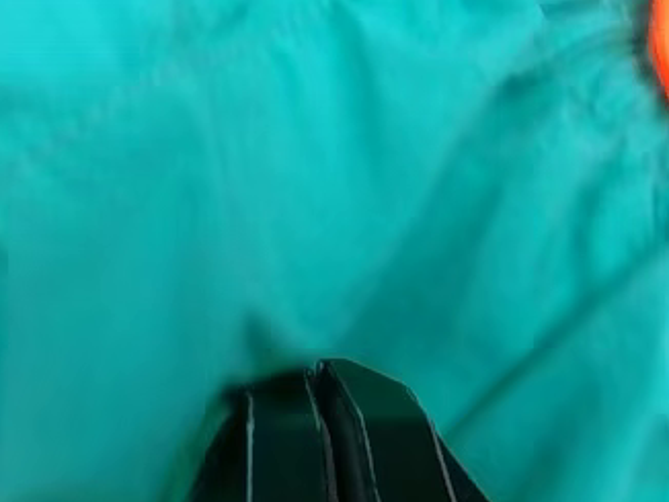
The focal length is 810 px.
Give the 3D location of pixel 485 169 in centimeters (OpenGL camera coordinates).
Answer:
(1.8, 1.0, -9.7)

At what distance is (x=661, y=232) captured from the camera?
9.6cm

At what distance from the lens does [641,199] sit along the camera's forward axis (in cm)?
9.7

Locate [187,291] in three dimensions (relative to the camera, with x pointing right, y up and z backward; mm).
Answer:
(-16, -4, -84)

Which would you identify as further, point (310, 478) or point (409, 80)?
point (409, 80)

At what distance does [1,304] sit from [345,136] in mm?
43

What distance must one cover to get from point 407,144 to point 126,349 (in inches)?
1.58

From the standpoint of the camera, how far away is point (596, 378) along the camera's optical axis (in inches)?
3.47

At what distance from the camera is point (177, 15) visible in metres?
0.093

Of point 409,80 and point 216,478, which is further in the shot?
point 409,80

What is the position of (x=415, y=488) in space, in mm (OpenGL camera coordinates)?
(7, -20, -67)

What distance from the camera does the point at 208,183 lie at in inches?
3.42

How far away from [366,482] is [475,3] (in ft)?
0.211

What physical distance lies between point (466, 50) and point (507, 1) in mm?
11

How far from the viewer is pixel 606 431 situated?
0.086 metres

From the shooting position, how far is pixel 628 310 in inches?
3.55

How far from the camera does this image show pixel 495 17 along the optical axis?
10.4 cm

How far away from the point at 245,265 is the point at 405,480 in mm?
30

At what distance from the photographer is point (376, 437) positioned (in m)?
0.071
